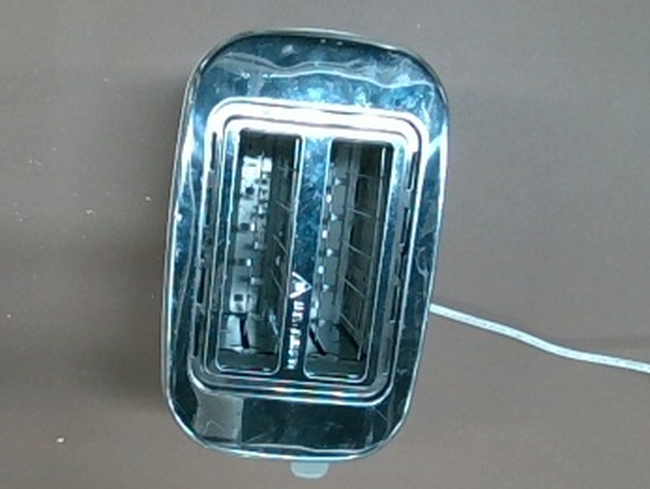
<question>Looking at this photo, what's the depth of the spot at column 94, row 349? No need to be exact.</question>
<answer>23 inches</answer>
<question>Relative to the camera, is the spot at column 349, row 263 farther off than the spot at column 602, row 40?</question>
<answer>Nope</answer>
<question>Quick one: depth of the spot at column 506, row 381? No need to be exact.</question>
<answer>25 inches</answer>
